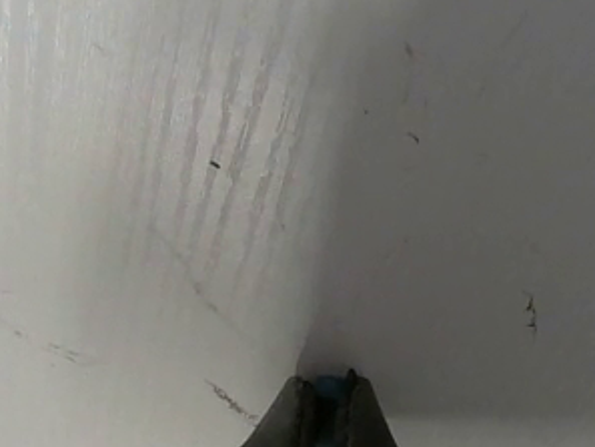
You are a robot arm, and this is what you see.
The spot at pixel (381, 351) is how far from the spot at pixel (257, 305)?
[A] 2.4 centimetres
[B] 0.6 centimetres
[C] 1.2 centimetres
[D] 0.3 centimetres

A

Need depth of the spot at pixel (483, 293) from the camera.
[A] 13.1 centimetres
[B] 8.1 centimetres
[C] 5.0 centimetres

A

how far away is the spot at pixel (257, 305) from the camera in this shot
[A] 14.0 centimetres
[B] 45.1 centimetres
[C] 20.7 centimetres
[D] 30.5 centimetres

A

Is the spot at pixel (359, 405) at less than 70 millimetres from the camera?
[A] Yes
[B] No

B

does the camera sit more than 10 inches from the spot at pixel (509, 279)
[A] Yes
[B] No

B

